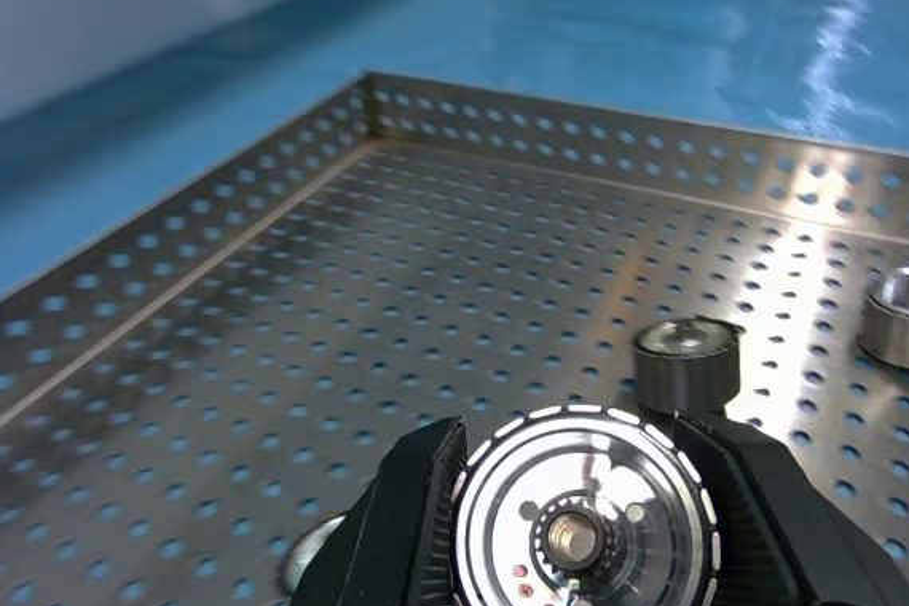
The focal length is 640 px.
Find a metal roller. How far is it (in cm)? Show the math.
Position in the image: (689, 356)
Edges: (635, 367), (739, 363)
Size in the image = sqrt((739 - 635)**2 + (367 - 363)**2) = 104 px
Actual size ~ 3.6 cm
Depth = focal length * actual size / size in the image = 640 * 3.6 / 104 = 22.2 cm
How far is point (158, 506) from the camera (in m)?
0.225
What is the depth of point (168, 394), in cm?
26.1
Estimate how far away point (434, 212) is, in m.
0.343
